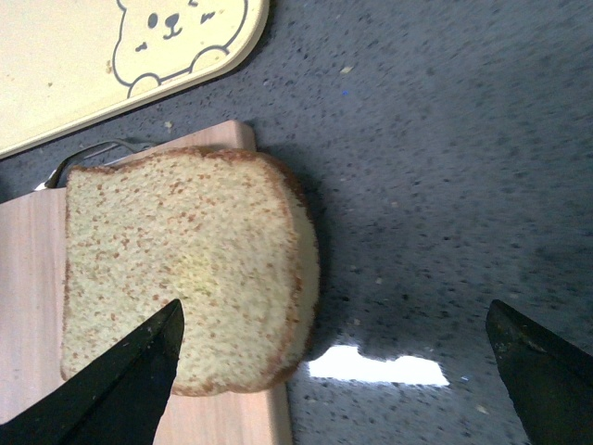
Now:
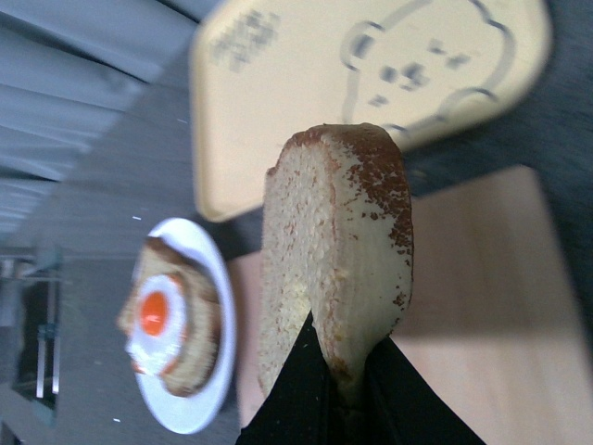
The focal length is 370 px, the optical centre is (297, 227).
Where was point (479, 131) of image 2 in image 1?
[215, 85]
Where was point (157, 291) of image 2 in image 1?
out of view
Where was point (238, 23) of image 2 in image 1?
out of view
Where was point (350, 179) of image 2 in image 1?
moved
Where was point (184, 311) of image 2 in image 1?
out of view
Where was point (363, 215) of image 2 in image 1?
moved
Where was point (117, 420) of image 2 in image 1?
out of view
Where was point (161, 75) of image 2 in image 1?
out of view
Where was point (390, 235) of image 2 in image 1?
moved
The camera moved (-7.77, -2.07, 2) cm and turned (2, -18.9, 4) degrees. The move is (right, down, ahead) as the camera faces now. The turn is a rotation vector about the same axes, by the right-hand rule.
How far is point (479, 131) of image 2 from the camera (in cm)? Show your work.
Match in image 1: (215, 85)
Lens distortion: small
Corrected for the turn = (215, 85) rotated by (-2, 18.9, -4) degrees = (330, 104)
Parallax in x = 330 - 479 = -149 px
Pixels from centre = 330 - 297 = 33 px
Depth = (focal length * move right - pixels from centre * move ahead) / parallax = (370 * (-7.77) - 33 * 2) / (-149) = (-2874.9 - 66) / (-149) = -2940.9 / (-149) = 19.7 cm
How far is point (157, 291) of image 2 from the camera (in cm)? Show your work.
Match in image 1: out of view, so can't triangulate
Depth ~ 33.5 cm
